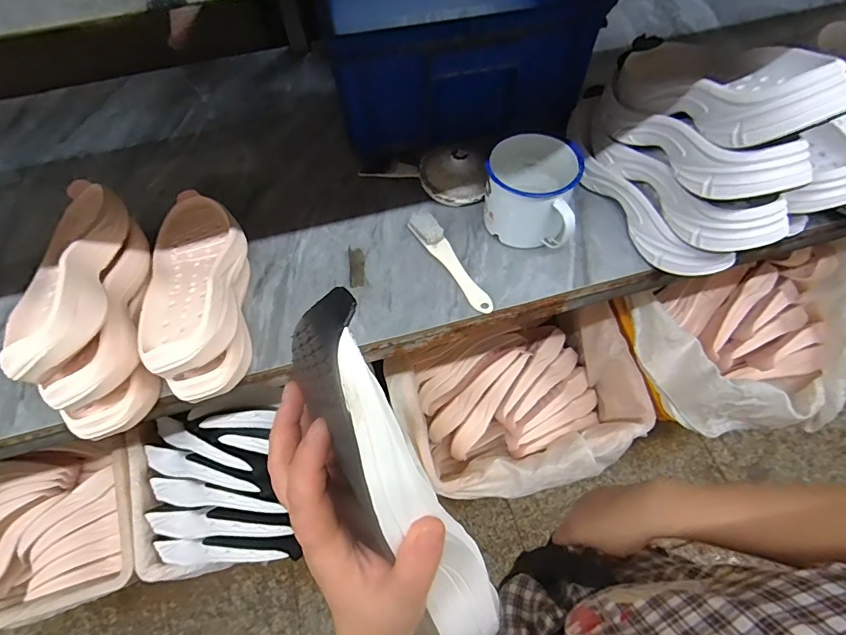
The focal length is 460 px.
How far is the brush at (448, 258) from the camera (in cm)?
54.6
